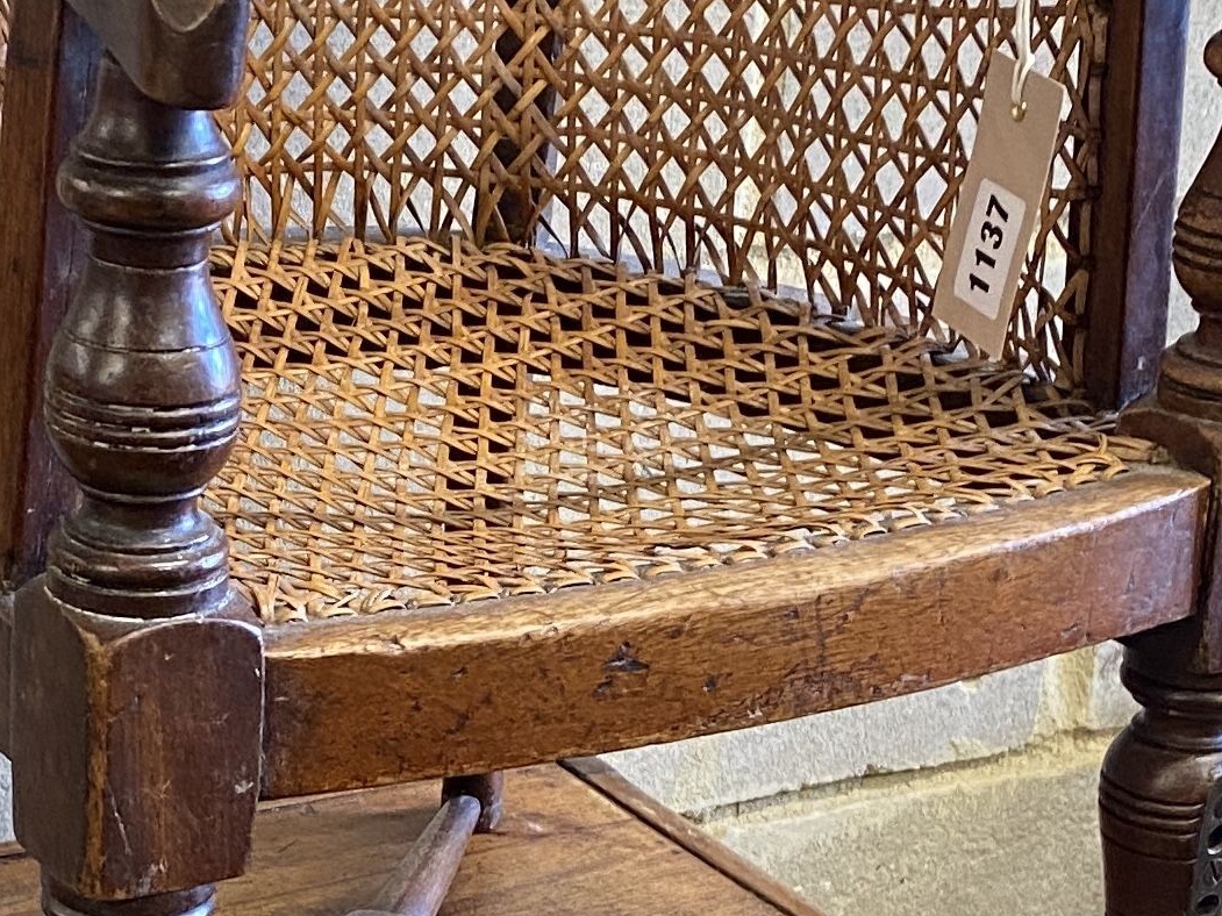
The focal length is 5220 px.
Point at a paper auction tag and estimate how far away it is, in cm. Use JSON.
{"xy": [1001, 201], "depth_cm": 112.9}
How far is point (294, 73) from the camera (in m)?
1.251
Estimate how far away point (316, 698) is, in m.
1.002
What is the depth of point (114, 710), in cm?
97.6
